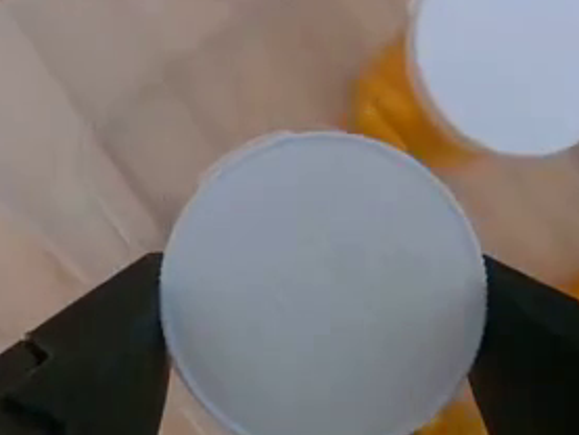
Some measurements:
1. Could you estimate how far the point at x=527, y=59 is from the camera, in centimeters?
14.1 cm
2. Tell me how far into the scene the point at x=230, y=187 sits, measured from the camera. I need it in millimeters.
93 mm
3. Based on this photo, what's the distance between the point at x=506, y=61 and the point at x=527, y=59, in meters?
0.005 m
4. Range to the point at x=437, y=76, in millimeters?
139 mm
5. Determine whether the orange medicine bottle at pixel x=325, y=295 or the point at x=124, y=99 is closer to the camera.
The orange medicine bottle at pixel x=325, y=295
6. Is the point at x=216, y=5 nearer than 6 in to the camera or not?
No
